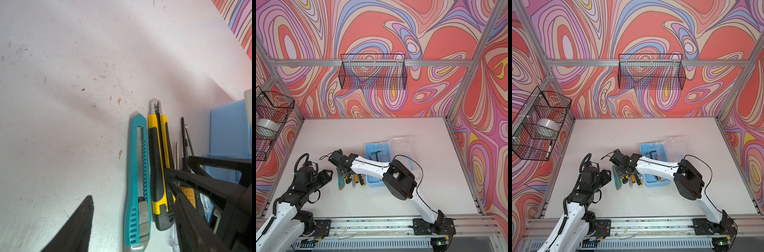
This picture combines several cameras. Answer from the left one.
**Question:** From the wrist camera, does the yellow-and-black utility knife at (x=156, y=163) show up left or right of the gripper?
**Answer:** right

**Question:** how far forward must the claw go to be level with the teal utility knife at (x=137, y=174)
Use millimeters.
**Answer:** approx. 72 millimeters

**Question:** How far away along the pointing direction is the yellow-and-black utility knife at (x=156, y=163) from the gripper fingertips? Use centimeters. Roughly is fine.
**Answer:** approx. 8 centimeters

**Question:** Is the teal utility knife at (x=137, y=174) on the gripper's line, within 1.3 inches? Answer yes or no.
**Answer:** no

